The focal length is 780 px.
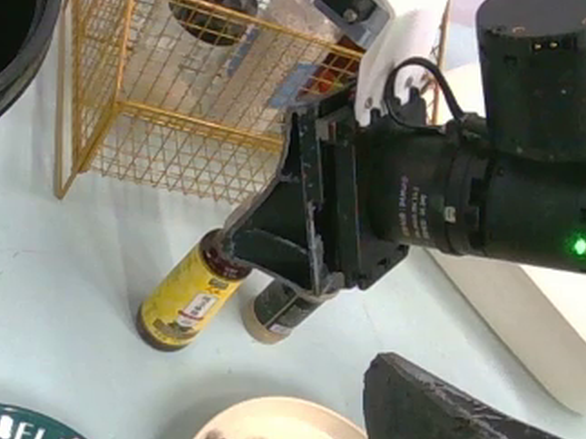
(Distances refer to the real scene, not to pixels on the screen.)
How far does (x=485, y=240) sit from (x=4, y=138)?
0.38 meters

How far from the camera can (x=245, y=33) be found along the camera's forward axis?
56.8 centimetres

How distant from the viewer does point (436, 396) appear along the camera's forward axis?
119 millimetres

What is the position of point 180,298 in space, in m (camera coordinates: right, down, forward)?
(-0.074, 0.052, 0.505)

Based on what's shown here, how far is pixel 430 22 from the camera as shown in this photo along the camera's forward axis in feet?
1.24

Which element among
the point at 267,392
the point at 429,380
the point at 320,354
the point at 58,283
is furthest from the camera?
the point at 320,354

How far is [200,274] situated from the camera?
48.7cm

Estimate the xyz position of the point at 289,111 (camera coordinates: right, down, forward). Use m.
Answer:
(-0.004, -0.051, 0.383)

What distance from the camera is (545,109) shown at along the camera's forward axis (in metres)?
0.31

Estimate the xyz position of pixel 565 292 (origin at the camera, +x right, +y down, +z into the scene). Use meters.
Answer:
(0.266, 0.076, 0.844)

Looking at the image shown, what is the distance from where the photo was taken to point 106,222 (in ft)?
1.91

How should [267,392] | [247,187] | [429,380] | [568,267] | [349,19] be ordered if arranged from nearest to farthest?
[429,380]
[568,267]
[349,19]
[267,392]
[247,187]

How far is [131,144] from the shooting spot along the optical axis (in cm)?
63.4

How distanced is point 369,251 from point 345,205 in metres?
0.03

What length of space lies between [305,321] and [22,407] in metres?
0.26

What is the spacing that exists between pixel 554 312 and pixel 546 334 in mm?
27

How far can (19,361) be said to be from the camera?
478 millimetres

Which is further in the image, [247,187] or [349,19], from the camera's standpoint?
[247,187]

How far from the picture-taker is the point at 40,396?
47.3 centimetres

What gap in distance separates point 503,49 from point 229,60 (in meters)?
0.32

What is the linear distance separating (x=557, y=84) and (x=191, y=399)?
1.091ft

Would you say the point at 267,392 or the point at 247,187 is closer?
the point at 267,392

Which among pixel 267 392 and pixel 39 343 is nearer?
pixel 39 343
